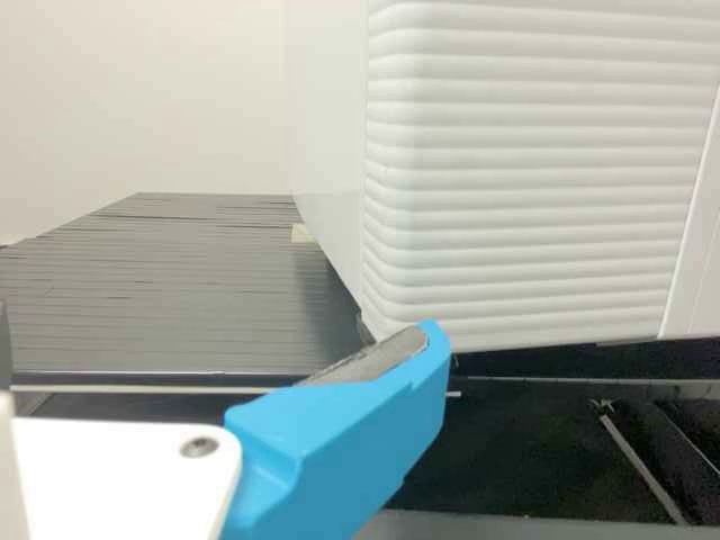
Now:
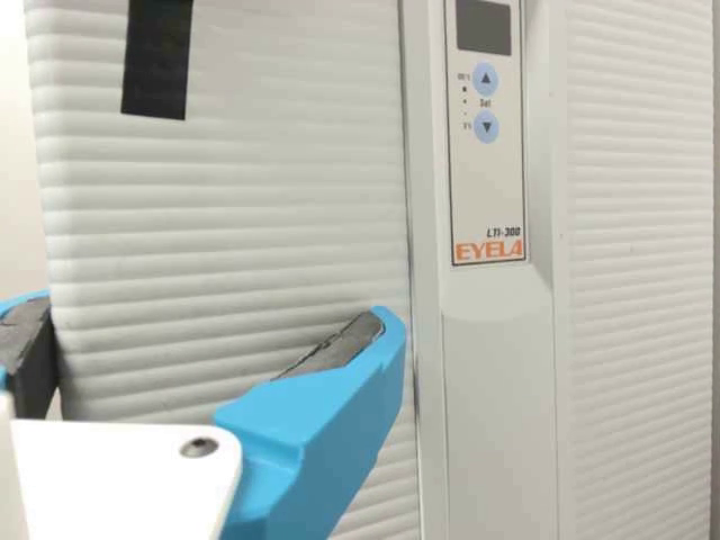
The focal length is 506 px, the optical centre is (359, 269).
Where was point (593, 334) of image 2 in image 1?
out of view
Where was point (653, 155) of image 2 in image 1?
out of view
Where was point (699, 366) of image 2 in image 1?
out of view
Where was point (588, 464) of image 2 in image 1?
out of view
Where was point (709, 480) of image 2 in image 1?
out of view
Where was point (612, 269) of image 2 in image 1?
out of view
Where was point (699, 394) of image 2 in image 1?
out of view
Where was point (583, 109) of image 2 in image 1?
out of view
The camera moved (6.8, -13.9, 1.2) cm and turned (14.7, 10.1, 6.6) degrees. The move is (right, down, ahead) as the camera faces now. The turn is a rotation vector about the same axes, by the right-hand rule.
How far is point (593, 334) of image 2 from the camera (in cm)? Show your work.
In image 1: out of view, so can't triangulate
Depth ≈ 19.2 cm
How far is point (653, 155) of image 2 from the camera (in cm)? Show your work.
In image 1: out of view, so can't triangulate
Depth ≈ 19.8 cm
